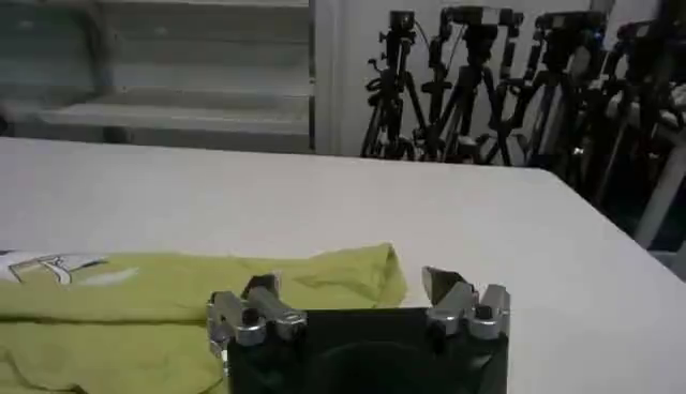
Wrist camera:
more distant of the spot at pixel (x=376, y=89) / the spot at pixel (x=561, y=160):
The spot at pixel (x=376, y=89)
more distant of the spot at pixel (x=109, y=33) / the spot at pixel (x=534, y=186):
The spot at pixel (x=109, y=33)
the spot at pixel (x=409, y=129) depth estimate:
1.5 meters
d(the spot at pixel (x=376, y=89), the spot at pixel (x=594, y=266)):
1.0 meters
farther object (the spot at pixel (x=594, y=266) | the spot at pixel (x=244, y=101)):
The spot at pixel (x=244, y=101)
